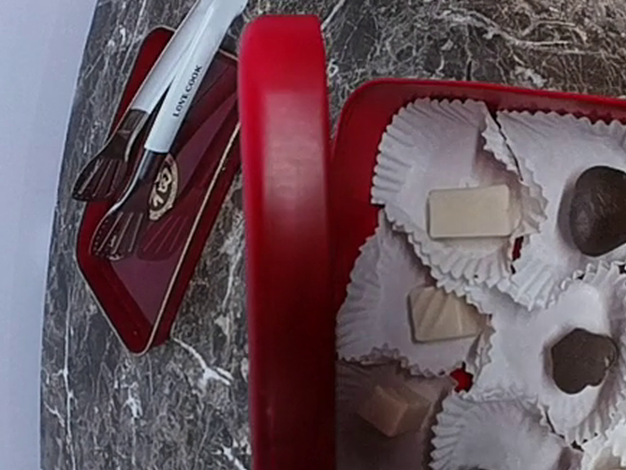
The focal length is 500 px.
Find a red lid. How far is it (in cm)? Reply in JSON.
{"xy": [283, 61], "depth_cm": 6.2}
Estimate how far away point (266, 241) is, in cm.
6.3
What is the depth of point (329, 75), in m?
0.267
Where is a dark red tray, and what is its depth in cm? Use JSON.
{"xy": [139, 289], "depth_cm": 40.6}
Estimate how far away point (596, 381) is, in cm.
15.9
